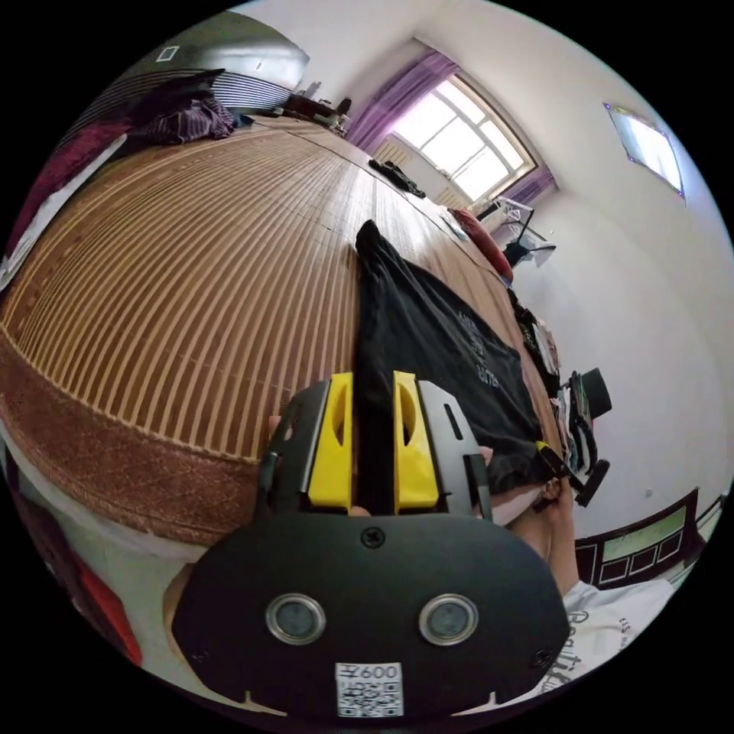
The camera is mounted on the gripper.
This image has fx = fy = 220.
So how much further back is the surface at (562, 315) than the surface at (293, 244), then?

roughly 381.6 cm

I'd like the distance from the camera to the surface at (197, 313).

roughly 28.1 cm

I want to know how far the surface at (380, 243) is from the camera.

roughly 65.8 cm

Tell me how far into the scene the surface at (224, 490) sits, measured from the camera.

roughly 21.9 cm

